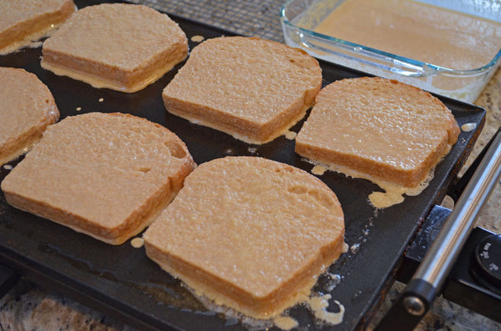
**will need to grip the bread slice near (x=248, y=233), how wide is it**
I'd estimate 12.2 cm.

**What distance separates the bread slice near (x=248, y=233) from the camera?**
I'd say 51.8 cm.

